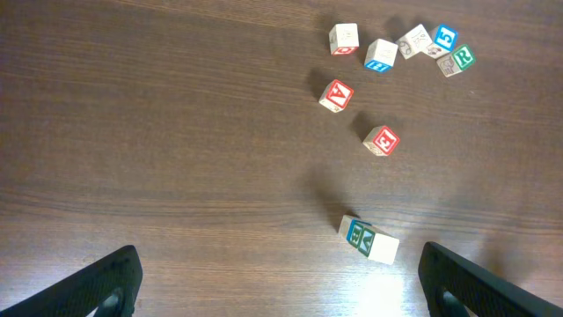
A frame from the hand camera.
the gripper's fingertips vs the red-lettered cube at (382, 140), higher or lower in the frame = lower
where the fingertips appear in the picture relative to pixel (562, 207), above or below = below
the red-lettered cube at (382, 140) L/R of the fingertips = right
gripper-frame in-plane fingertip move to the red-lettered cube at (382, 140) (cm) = right by 13.4, down by 7.4
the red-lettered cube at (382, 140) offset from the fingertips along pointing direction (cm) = 28.5
